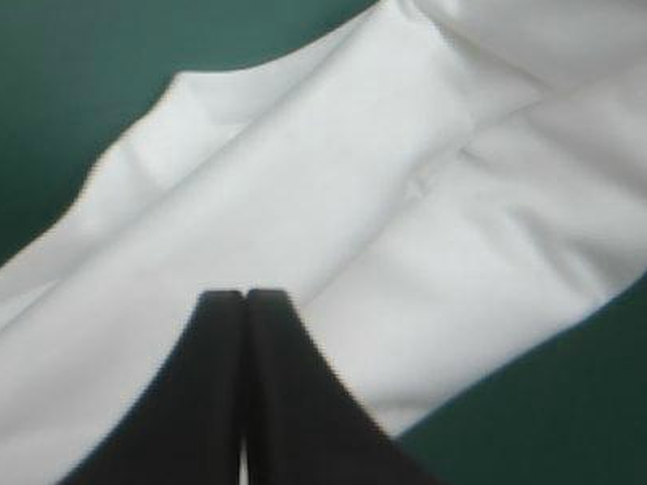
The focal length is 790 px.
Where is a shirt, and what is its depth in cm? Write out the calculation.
Location: (378, 161)
Opposite edges: (174, 81), (433, 410)
Span in pixels = √((433 - 174)² + (410 - 81)²) = 419 px
Real span ≈ 12.5 cm
Distance = focal length · real span / span in pixels = 790 · 12.5 / 419 = 23.6 cm
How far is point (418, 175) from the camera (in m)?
0.247
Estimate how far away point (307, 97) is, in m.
0.233
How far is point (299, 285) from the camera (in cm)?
22.9
